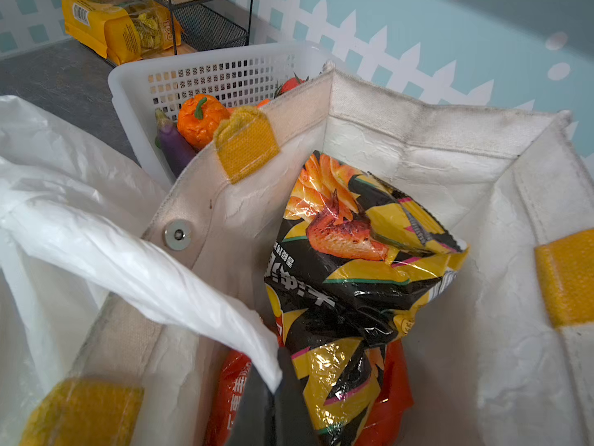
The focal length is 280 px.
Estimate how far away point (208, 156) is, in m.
0.150
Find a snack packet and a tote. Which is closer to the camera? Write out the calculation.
Snack packet: at (114, 19), depth ≈ 45.2 cm
Tote: at (541, 353), depth ≈ 12.9 cm
Compare the depths: 12.9 < 45.2
Closer to the camera: tote
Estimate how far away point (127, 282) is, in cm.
8.5
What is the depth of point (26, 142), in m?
0.119
